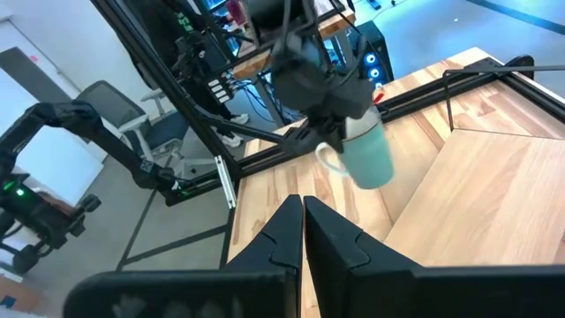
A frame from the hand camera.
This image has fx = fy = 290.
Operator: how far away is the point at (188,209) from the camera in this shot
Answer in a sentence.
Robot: I'd estimate 238 centimetres.
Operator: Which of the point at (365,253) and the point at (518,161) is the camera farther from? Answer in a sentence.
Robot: The point at (518,161) is deeper.
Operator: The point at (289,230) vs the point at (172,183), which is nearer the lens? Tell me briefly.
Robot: The point at (289,230), I think.
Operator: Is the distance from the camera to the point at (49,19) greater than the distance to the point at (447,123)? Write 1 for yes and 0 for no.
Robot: 1
